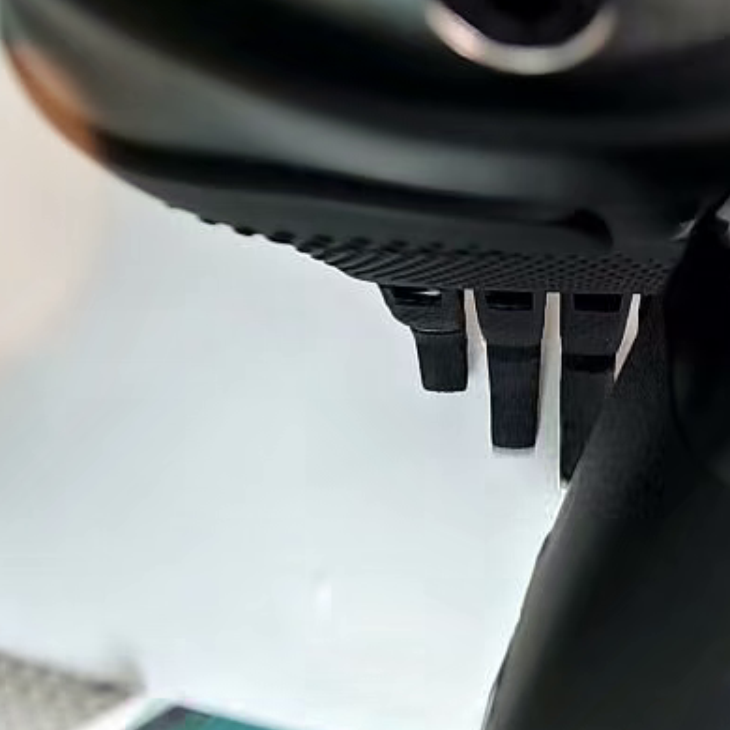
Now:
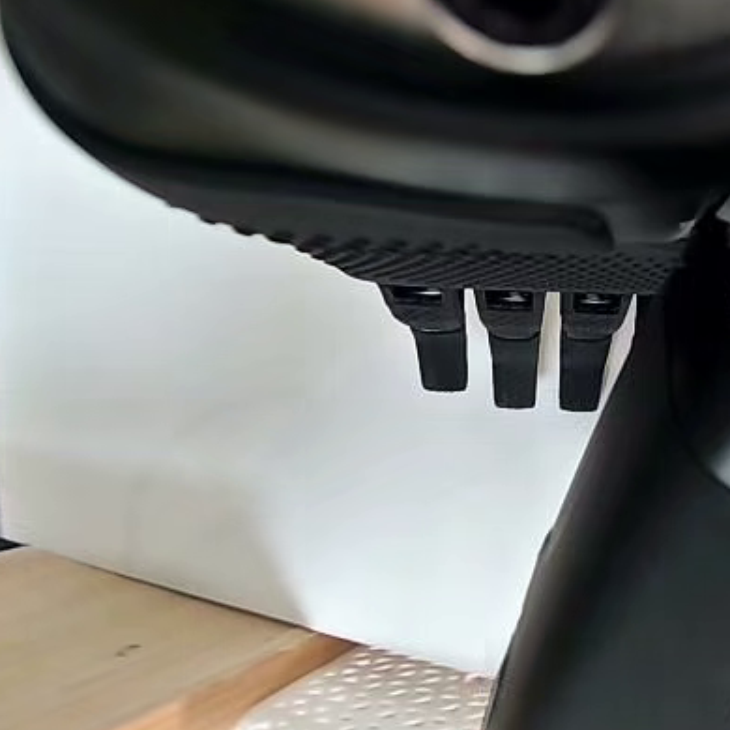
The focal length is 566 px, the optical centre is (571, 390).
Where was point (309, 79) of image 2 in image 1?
on the gripper
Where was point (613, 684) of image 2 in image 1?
moved
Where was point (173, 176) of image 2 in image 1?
on the gripper
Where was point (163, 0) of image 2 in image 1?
on the gripper
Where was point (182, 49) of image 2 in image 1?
on the gripper
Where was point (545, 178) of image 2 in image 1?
on the gripper
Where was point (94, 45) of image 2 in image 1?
on the gripper
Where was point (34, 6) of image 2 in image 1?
on the gripper
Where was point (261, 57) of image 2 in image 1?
on the gripper
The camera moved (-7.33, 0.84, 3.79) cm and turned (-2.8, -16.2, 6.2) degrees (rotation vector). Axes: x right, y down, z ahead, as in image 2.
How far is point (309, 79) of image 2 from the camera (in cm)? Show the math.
Match in image 1: it moves with the camera, so can't triangulate
Estimated depth ≈ 5.3 cm
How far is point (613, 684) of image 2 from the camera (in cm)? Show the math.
Match in image 1: it moved, so can't triangulate
Estimated depth ≈ 7.6 cm
